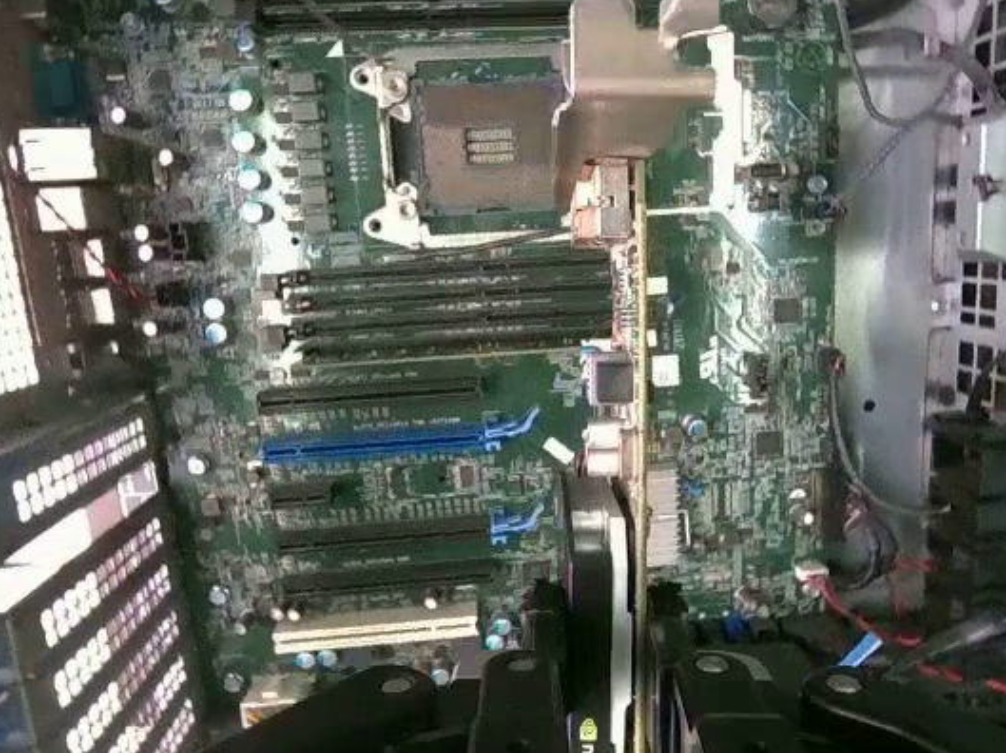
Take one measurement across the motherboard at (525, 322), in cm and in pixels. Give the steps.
True size ≈ 28.8 cm
Edge pixels: (134, 322), (831, 322)
Apparent size = 831 - 134 = 697 px
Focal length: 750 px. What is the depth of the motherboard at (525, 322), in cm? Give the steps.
Depth = focal length · true size / apparent size = 750 · 28.8 / 697 = 31.0 cm
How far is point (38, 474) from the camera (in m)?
0.22
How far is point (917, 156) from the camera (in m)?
0.33
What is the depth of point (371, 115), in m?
0.29
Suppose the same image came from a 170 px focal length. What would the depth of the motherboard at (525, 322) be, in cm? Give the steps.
Depth = focal length · true size / apparent size = 170 · 28.8 / 697 = 7.0 cm
